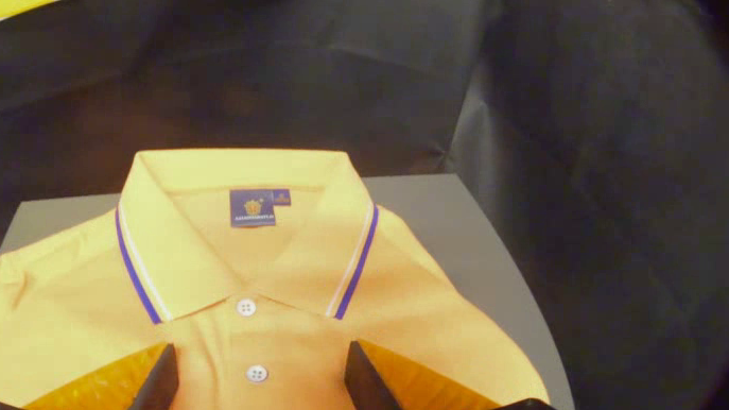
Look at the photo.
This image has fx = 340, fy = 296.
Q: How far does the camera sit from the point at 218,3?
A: approximately 14.4 inches
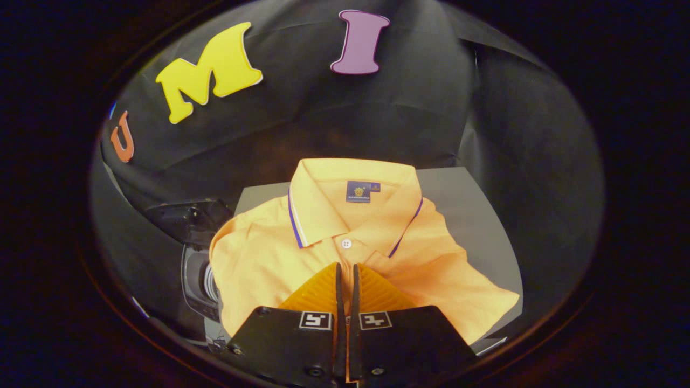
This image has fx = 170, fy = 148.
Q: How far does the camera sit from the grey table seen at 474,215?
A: approximately 6.8 inches
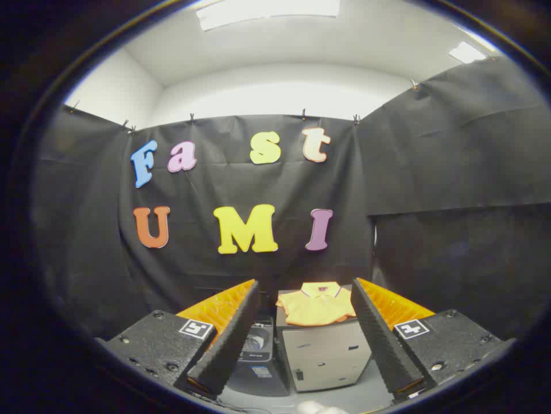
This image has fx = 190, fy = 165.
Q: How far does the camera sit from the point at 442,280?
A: approximately 19.1 inches
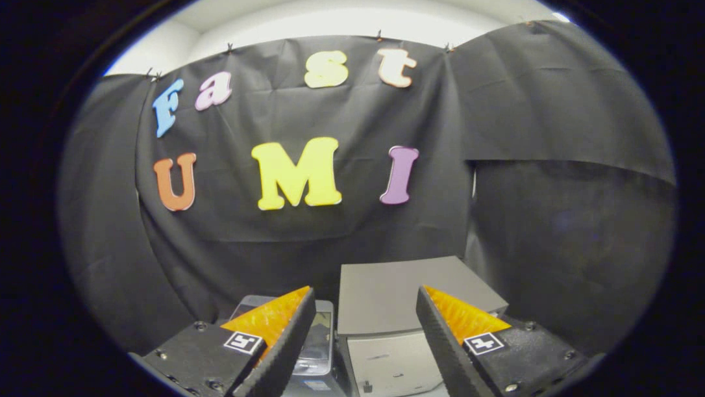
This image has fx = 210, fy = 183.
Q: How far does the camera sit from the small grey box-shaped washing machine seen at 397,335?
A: approximately 13.5 inches
